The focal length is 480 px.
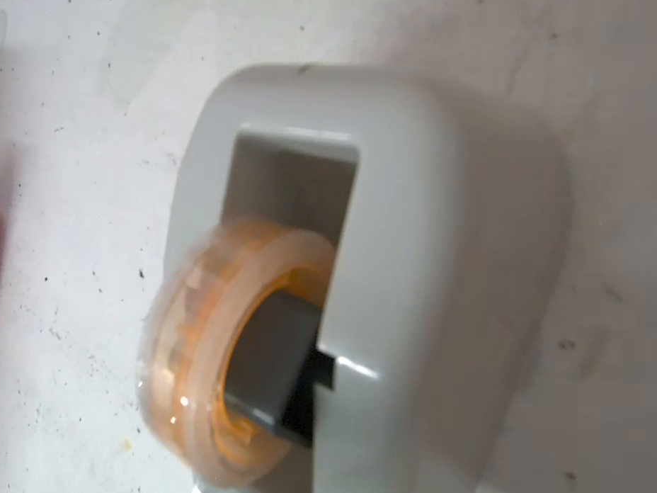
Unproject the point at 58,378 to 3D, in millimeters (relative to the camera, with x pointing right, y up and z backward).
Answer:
(-120, -56, -189)

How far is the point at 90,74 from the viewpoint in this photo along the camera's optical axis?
17.7 centimetres

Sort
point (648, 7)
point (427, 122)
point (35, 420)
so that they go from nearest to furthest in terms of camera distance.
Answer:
point (427, 122)
point (648, 7)
point (35, 420)

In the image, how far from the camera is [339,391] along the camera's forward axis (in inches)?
2.77

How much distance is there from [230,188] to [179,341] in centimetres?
2.6

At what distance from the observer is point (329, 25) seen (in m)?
0.127

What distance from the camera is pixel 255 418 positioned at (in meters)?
0.071

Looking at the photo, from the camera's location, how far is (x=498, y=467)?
0.108 meters

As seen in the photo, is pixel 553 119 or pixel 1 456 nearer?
pixel 553 119

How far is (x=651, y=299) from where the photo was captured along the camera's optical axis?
0.098 metres

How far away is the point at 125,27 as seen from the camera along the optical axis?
16.7 cm

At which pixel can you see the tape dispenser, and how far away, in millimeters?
(418, 259), 65 millimeters

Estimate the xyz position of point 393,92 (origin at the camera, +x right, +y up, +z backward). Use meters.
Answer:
(0.007, 0.019, -0.067)

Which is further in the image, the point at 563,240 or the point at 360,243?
the point at 563,240

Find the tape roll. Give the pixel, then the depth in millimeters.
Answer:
(194,324), 67 millimeters

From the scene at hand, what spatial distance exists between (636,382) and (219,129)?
83mm

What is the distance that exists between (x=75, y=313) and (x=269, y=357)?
14.8cm

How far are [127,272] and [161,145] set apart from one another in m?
0.046

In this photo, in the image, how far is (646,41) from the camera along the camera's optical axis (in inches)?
3.90
